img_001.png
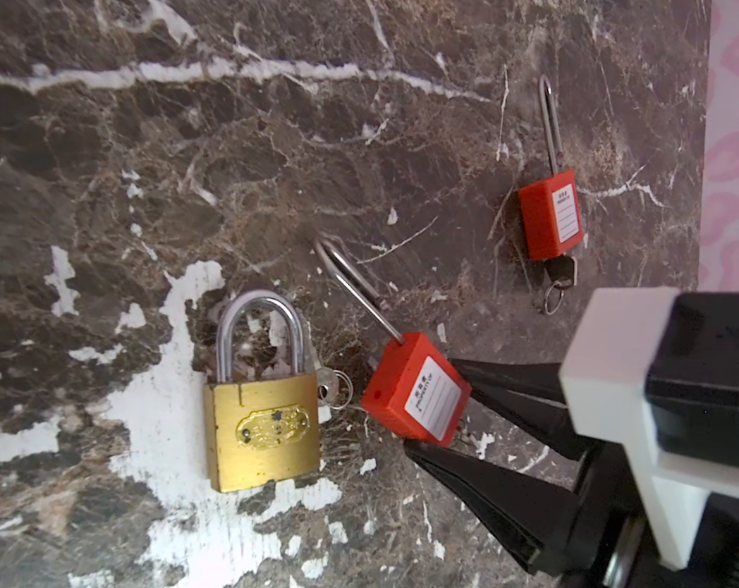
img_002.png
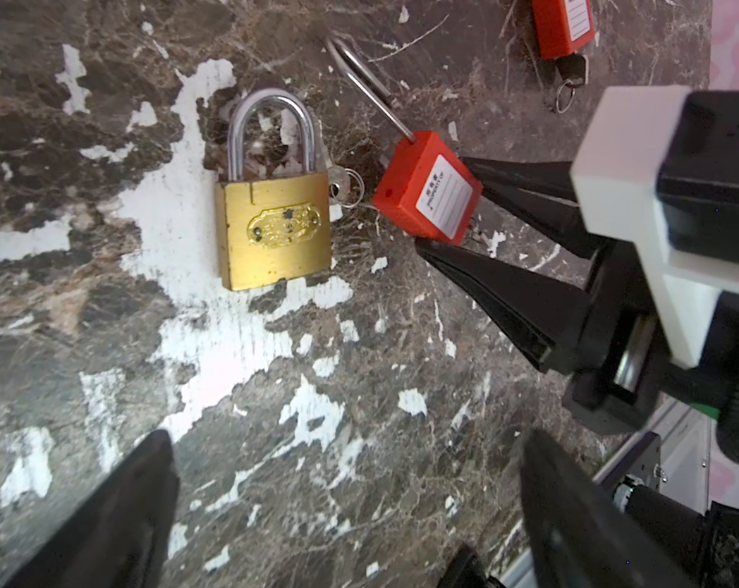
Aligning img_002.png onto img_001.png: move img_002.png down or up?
down
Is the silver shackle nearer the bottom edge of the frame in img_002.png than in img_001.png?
no
